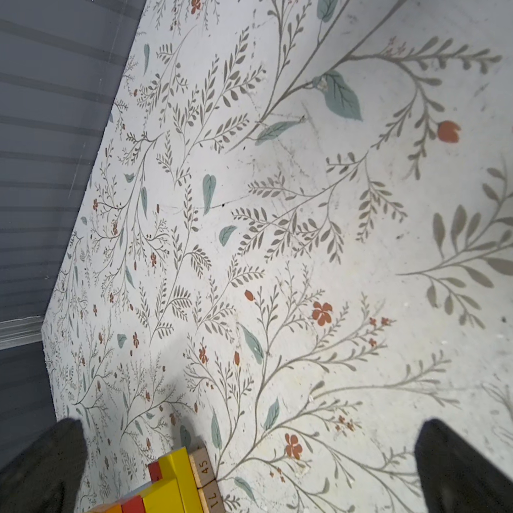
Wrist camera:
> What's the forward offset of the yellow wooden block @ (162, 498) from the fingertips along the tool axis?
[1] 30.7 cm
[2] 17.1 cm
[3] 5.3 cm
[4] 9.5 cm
[4] 9.5 cm
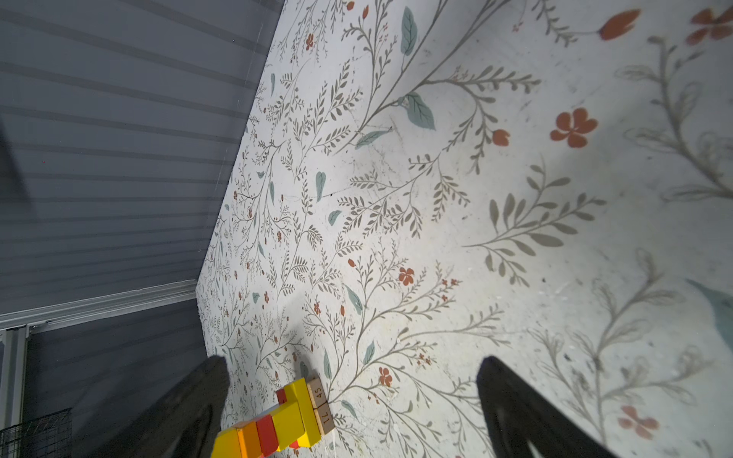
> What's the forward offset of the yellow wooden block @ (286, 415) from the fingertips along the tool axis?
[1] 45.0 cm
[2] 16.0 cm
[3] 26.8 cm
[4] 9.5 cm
[4] 9.5 cm
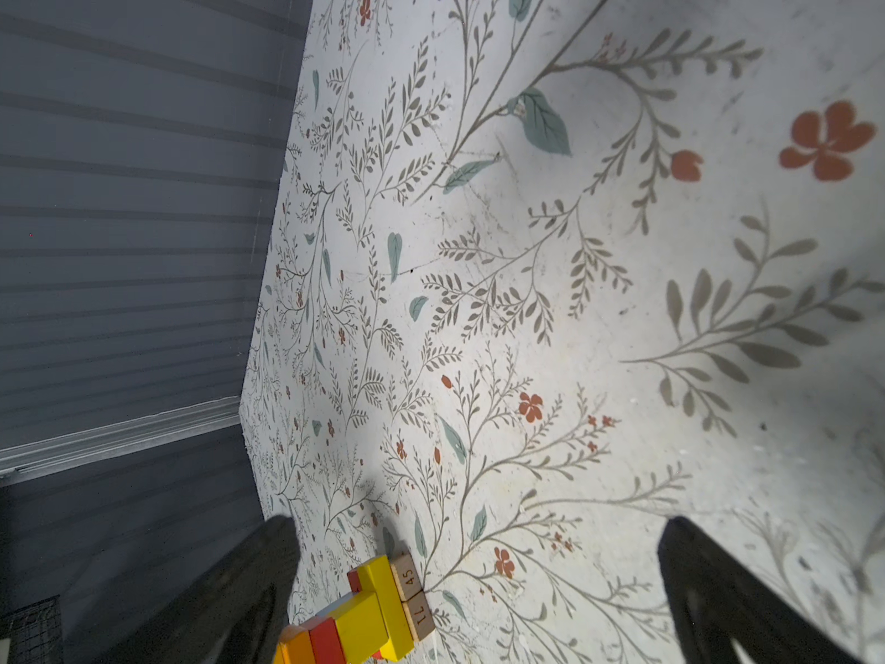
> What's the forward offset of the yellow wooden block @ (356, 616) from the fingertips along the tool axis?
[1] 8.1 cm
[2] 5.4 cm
[1] 8.1 cm
